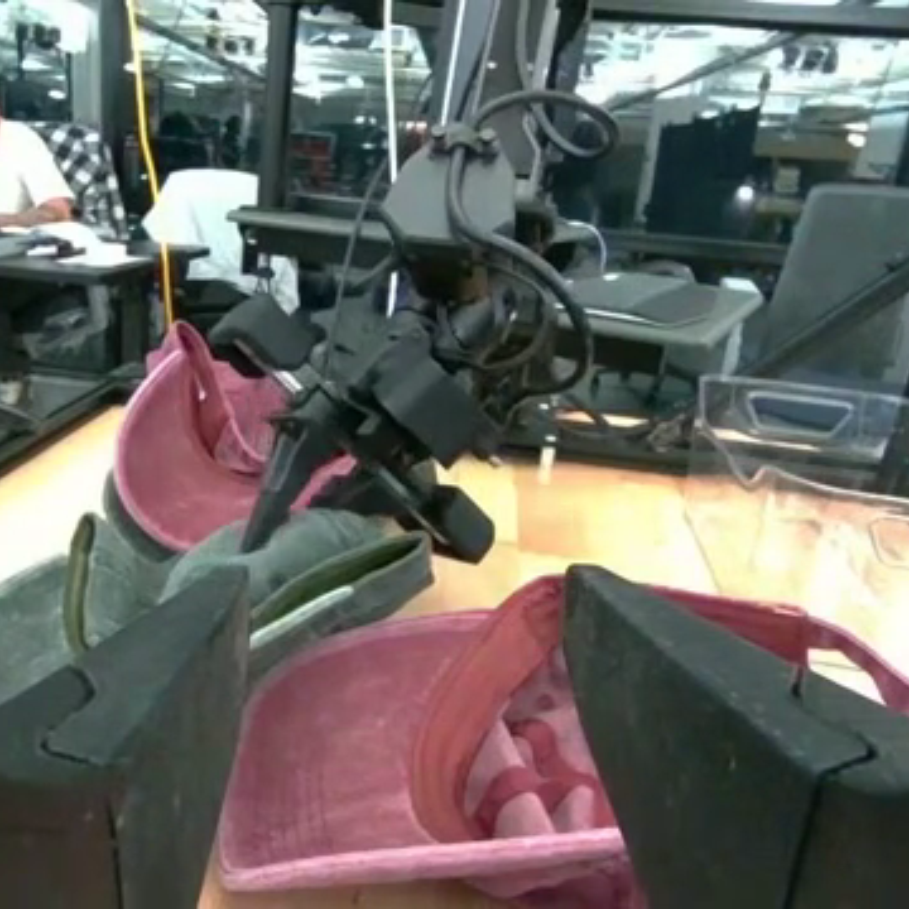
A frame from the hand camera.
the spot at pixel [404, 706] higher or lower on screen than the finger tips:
lower
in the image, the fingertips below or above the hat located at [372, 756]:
above
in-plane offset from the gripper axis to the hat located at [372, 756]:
right: 0.1 inches and down: 7.1 inches
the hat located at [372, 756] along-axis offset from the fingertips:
7.4 inches
